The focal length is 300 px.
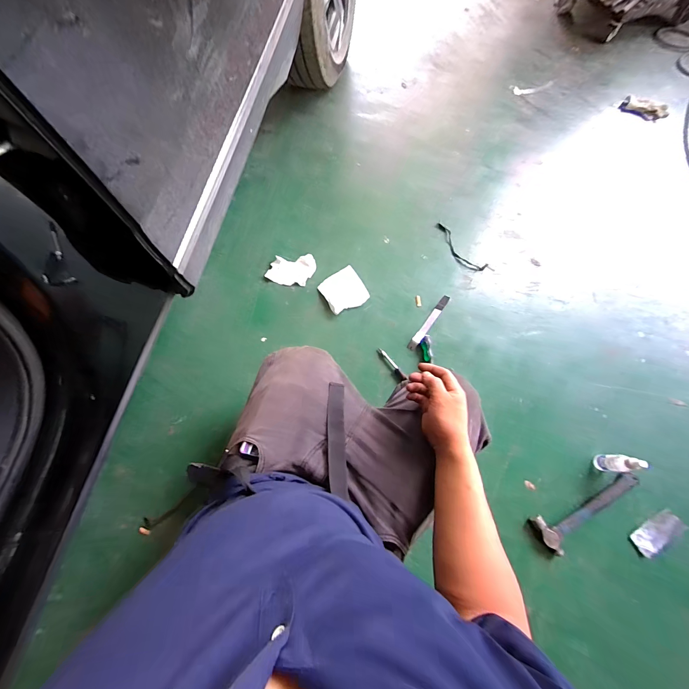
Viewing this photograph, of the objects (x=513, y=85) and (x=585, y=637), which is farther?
(x=513, y=85)

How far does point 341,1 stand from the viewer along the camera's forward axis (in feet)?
3.812

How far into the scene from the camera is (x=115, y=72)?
1.174 feet

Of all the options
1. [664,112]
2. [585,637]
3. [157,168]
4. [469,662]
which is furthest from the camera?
[664,112]

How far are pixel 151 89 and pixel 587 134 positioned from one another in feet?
5.767

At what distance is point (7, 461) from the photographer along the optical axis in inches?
18.42

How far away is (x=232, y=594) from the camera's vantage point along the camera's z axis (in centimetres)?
23.9

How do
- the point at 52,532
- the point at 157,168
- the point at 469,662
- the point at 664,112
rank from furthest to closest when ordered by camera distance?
the point at 664,112 > the point at 52,532 > the point at 157,168 > the point at 469,662

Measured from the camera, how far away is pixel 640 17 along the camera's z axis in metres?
1.404

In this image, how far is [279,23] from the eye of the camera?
0.712 meters

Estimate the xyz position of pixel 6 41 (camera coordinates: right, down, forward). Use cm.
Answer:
(-28.7, -25.8, 25.9)

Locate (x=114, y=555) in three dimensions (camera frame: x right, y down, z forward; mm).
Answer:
(-587, 538, 779)

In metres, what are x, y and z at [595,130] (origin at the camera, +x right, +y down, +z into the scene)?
(1.111, -0.946, 1.350)

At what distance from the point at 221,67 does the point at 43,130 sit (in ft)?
1.283

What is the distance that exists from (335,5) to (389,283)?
3.464 feet

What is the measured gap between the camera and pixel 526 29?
4.832 ft

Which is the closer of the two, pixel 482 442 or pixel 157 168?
pixel 157 168

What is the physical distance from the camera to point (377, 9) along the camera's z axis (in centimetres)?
153.0

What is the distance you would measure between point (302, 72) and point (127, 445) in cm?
141.9

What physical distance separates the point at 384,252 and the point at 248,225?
507 millimetres

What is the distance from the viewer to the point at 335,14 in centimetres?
113.1

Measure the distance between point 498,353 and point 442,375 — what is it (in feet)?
1.717

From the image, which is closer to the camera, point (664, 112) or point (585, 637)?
point (585, 637)
